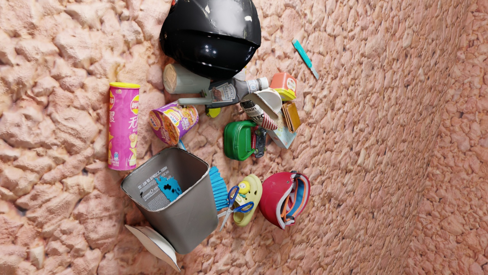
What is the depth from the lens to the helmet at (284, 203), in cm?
131.7
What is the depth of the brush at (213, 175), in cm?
109.2
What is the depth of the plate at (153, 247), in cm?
96.0
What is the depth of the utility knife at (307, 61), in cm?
133.0
